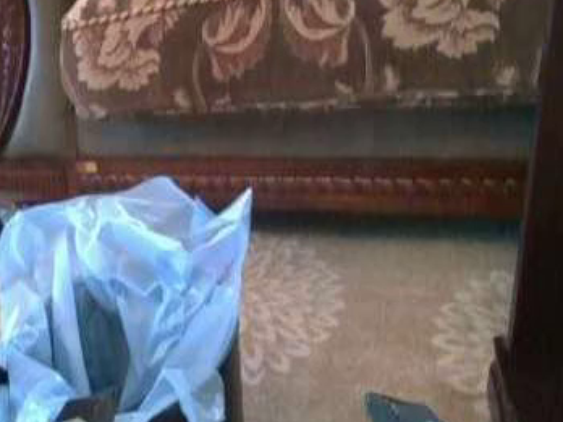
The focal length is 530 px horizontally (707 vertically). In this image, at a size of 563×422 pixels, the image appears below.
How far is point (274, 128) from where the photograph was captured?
1.097 meters

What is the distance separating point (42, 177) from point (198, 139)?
0.406 m

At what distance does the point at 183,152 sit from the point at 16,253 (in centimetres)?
65.2

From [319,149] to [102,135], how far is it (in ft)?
1.603

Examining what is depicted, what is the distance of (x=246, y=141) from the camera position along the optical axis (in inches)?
44.02

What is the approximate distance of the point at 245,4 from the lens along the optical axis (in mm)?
983

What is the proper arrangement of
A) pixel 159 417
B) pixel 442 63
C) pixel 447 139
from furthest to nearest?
pixel 447 139 > pixel 442 63 > pixel 159 417

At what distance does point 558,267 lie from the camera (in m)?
0.723

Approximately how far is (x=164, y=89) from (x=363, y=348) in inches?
20.74

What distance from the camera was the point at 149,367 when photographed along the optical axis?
53.7 centimetres

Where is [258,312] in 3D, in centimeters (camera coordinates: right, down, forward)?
(-4.8, 14.6, 100.3)

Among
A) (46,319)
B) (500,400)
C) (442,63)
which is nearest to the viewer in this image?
(46,319)

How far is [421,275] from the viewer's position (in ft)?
3.527

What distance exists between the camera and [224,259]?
1.691ft

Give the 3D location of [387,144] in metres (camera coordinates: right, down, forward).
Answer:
(0.203, -0.097, 1.075)

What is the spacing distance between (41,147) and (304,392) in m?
0.788

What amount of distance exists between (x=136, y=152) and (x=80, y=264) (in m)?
0.656

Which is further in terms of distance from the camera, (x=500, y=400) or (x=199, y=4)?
(x=199, y=4)

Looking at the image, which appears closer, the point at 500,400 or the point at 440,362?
the point at 500,400

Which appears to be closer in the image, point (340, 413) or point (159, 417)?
point (159, 417)

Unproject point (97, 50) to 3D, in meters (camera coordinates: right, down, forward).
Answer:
(-0.374, -0.245, 1.037)

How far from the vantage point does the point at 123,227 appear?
543 mm

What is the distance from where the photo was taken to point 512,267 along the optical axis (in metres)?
1.081
